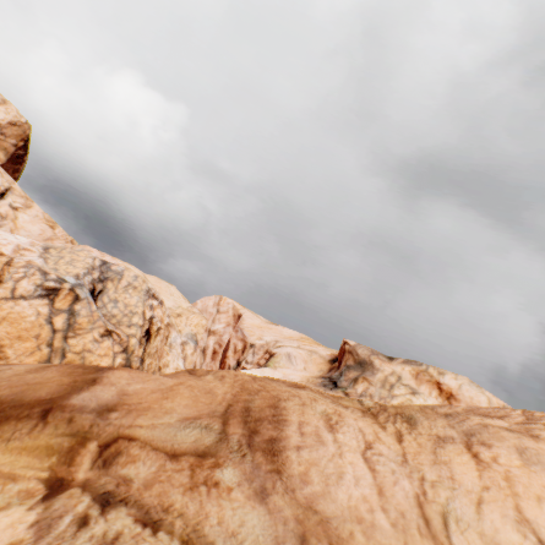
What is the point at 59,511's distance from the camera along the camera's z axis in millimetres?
3756

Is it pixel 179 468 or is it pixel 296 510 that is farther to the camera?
pixel 179 468

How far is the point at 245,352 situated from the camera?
147 feet

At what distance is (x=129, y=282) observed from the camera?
3742 centimetres

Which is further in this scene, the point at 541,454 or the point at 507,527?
the point at 541,454

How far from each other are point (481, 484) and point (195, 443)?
14.8ft

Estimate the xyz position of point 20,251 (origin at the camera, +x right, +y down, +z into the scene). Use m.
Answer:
(-19.73, -1.68, 31.69)

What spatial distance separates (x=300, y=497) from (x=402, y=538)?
3.92ft

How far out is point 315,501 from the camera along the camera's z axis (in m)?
4.76

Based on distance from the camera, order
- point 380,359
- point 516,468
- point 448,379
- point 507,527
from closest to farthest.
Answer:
point 507,527
point 516,468
point 448,379
point 380,359

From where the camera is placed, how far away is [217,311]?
177ft

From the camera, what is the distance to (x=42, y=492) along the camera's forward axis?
4.44m

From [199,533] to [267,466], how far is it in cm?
168

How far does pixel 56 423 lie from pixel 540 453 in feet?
25.9

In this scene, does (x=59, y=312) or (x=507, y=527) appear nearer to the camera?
(x=507, y=527)

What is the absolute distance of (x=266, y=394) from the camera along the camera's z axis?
7326 mm

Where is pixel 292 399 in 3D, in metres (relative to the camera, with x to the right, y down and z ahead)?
(0.39, 2.38, 7.46)

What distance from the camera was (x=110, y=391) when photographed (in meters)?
5.81

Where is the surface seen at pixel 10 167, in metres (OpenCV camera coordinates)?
(-38.77, -15.73, 59.31)

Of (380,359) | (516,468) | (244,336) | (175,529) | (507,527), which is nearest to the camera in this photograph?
(175,529)

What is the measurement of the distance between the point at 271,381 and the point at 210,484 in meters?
3.50

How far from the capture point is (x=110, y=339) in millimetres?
33755

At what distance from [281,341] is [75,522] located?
42.0 metres
